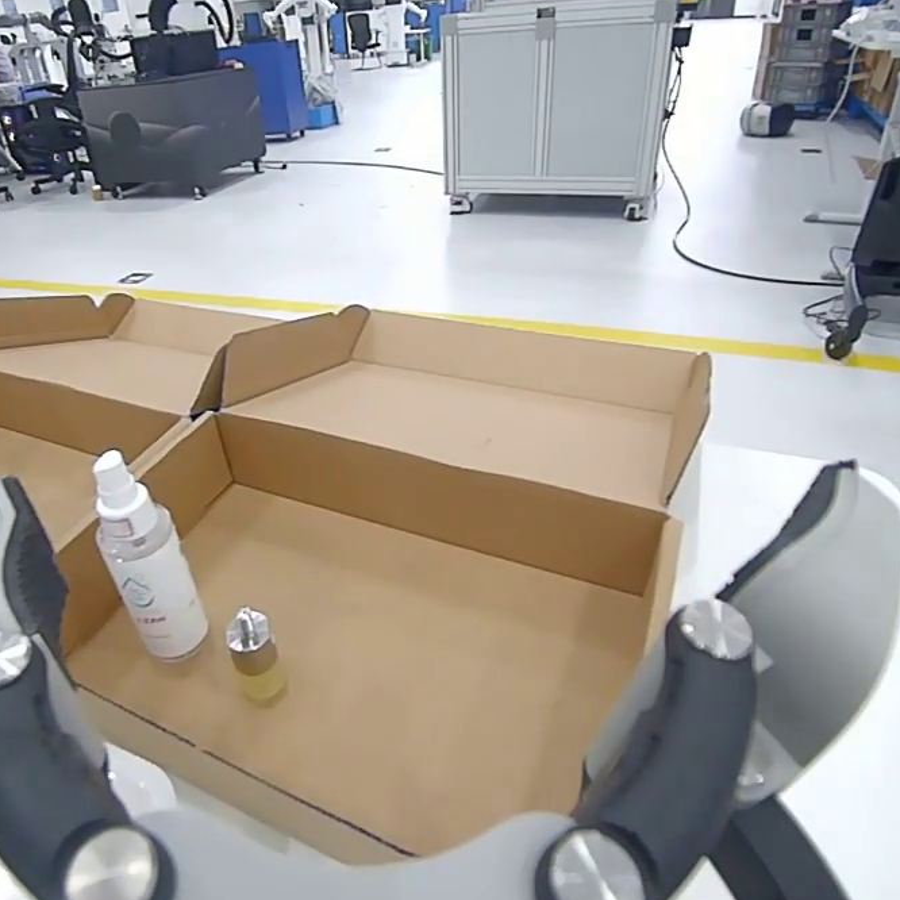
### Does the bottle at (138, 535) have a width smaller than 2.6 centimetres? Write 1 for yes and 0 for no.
0

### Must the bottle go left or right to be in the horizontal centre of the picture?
Right.

